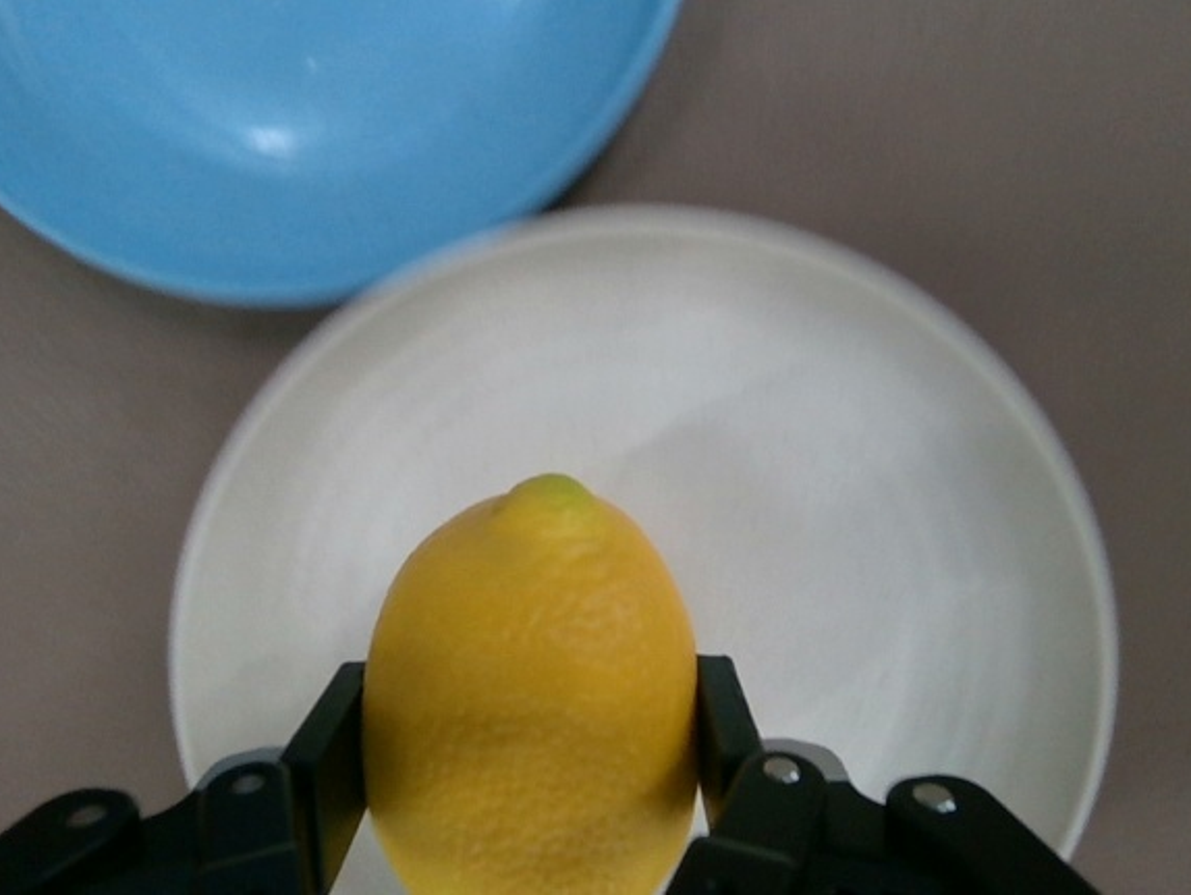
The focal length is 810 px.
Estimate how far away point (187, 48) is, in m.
0.197
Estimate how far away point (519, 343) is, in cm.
19.9
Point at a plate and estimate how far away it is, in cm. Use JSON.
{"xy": [243, 100], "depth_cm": 19.8}
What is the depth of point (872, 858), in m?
0.102
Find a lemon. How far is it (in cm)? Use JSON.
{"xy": [534, 665], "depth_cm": 12.0}
